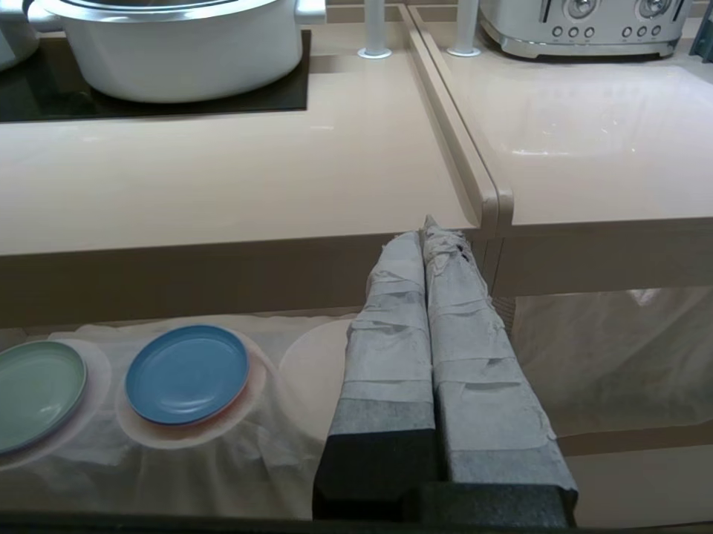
> Which sits further from the lens, the spot at (665, 104) or the blue plate at (186, 373)?
I'd go with the blue plate at (186, 373).
> What's the depth to the mint-green plate at (15, 394)?
Maybe 81.5 cm.
> Distance of the mint-green plate at (15, 394) relative to the spot at (658, 192)?
Somewhere around 98.6 cm.
> Is the spot at (94, 52) more than 30 cm from where the picture was taken? Yes or no?
yes
> Camera distance of the spot at (51, 429)?
The depth is 76.3 cm.
> Which of the spot at (199, 493) and the spot at (658, 103) is at the greater distance from the camera?
The spot at (199, 493) is deeper.
